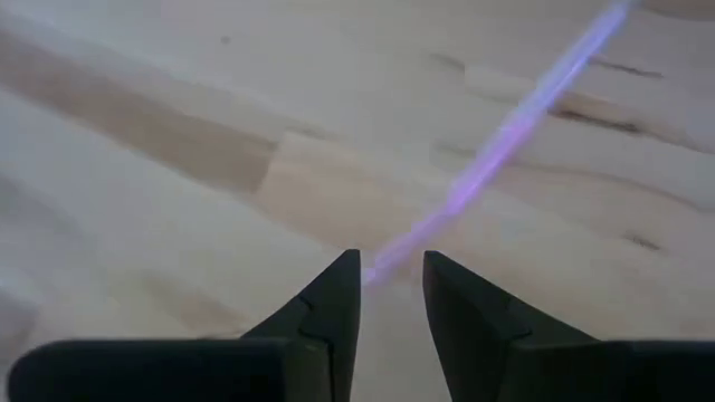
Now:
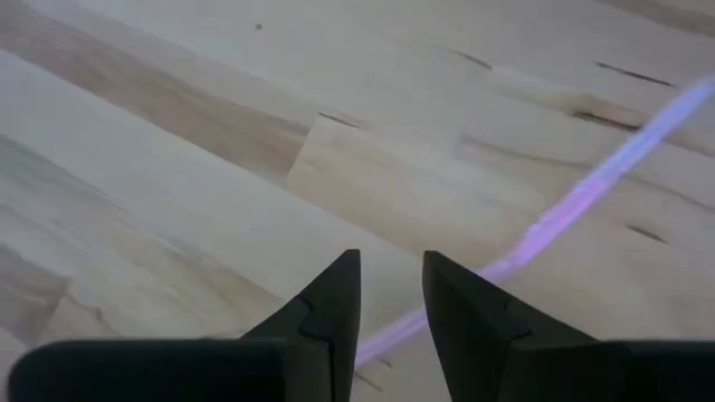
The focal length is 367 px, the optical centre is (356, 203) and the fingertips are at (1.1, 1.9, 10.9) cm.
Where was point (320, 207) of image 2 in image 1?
[288, 224]
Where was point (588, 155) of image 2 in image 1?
[573, 158]
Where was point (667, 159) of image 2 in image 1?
[658, 157]
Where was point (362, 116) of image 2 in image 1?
[332, 128]
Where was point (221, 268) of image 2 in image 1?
[190, 290]
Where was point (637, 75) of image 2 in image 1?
[627, 68]
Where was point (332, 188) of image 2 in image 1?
[300, 204]
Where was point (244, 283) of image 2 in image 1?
[213, 305]
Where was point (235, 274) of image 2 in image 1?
[204, 296]
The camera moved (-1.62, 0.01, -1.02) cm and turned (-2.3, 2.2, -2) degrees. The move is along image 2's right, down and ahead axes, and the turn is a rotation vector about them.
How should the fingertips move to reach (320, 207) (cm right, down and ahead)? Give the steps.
In image 1: (288, 224)
Lens distortion: small
With the camera's turn undone = (288, 224) rotated by (2.3, -2.2, 2) degrees = (273, 207)
Disparity in x = 273 - 320 = -47 px
Pixels from centre = 273 - 356 = -83 px
Depth = (focal length * move right - pixels from centre * move ahead) / disparity = (367 * (-1.62) - (-83) * (-1.02)) / (-47) = (-594.54 - 84.66) / (-47) = -679.2 / (-47) = 14.5 cm
Right of the camera = (x - centre x) * depth / focal length = (320 - 356) * 14.5 / 367 = -1.4 cm
Down from the camera = (y - centre y) * depth / focal length = (207 - 203) * 14.5 / 367 = 0.2 cm
From the fingertips = (right, down, depth) - fingertips = (-1.4, 0.2, 14.5) - (1.1, 1.9, 10.9) = (-2.5, -1.7, 3.6) cm
Would the fingertips close on that exact spot? no
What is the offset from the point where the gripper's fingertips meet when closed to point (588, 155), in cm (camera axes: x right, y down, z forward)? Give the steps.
In image 1: (573, 158)
Lens distortion: small
With the camera's turn undone = (573, 158) rotated by (2.3, -2.2, 2) degrees = (557, 151)
Disparity in x = 557 - 588 = -31 px
Pixels from centre = 557 - 356 = 201 px
Depth = (focal length * move right - pixels from centre * move ahead) / disparity = (367 * (-1.62) - 201 * (-1.02)) / (-31) = (-594.54 - (-205.02)) / (-31) = -389.52 / (-31) = 12.6 cm
Right of the camera = (x - centre x) * depth / focal length = (588 - 356) * 12.6 / 367 = 8.0 cm
Down from the camera = (y - centre y) * depth / focal length = (155 - 203) * 12.6 / 367 = -1.6 cm
From the fingertips = (right, down, depth) - fingertips = (8.0, -1.6, 12.6) - (1.1, 1.9, 10.9) = (6.9, -3.5, 1.7) cm
Would the fingertips close on that exact spot? no
